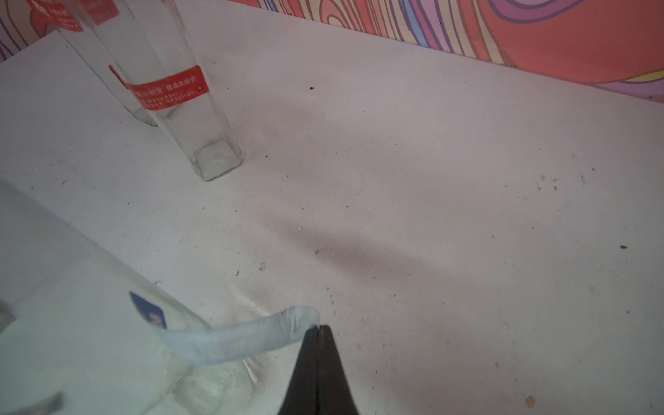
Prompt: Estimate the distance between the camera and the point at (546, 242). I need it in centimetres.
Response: Judging by eye, the point at (546, 242) is 22.4 cm from the camera.

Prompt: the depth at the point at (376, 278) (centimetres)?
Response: The point at (376, 278) appears at a camera distance of 21.4 cm.

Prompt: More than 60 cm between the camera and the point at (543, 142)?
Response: no

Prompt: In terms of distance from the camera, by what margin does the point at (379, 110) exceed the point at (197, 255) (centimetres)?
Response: The camera's distance to the point at (379, 110) is greater than its distance to the point at (197, 255) by 8.4 cm.

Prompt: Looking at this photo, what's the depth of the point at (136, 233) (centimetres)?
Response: The estimated depth of the point at (136, 233) from the camera is 24.2 cm.

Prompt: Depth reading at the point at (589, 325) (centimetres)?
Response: Looking through the camera, the point at (589, 325) is about 19.1 cm away.

